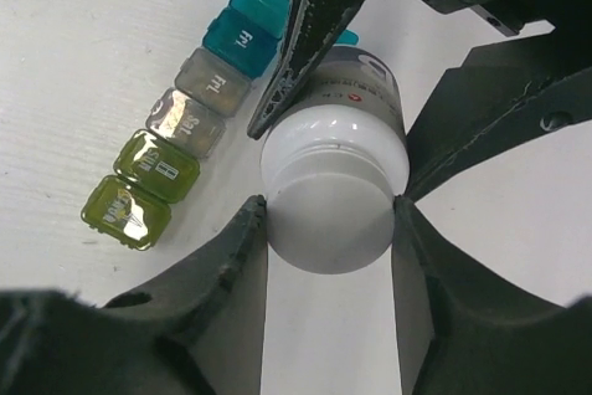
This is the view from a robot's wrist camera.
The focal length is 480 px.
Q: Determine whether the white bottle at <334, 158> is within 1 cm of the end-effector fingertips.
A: No
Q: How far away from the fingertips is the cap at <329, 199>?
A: 1.6 cm
